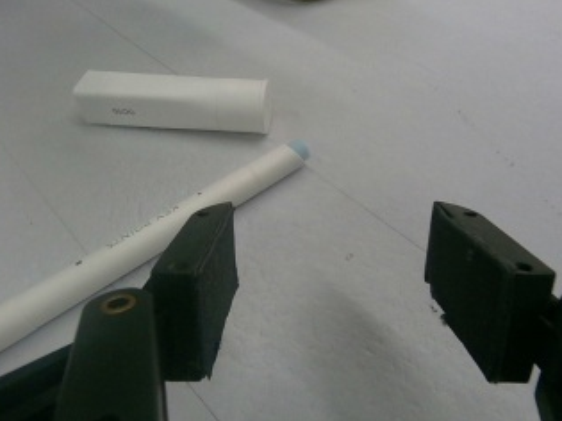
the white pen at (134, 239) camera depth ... 14.0 cm.
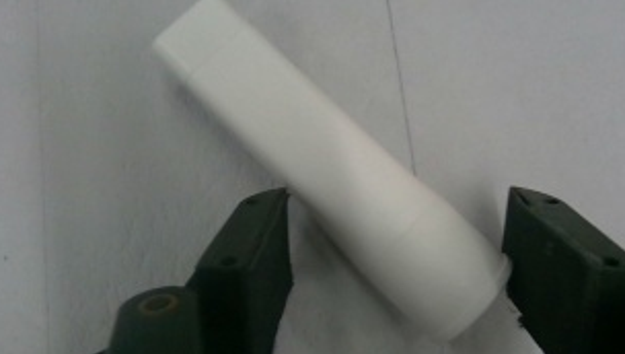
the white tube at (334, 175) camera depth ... 9.1 cm.
